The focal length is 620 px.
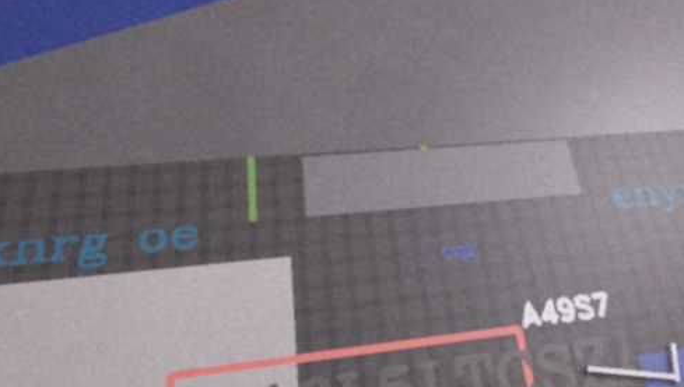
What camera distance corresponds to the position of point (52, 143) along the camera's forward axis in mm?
279

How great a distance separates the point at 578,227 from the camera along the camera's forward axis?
0.27 metres

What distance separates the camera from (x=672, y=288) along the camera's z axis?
257 millimetres

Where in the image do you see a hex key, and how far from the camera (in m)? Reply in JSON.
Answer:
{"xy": [641, 373], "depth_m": 0.239}

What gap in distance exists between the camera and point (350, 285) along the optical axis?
255mm

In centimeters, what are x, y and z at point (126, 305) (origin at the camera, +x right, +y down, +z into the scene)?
(-7.9, 4.1, 25.1)

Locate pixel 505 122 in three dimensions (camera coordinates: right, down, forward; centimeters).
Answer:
(8.0, -3.4, 29.0)

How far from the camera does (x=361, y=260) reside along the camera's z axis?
26.0cm

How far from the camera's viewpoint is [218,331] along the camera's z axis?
0.25m

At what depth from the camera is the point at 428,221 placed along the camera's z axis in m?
0.27

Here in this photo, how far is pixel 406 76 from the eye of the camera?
0.983 feet
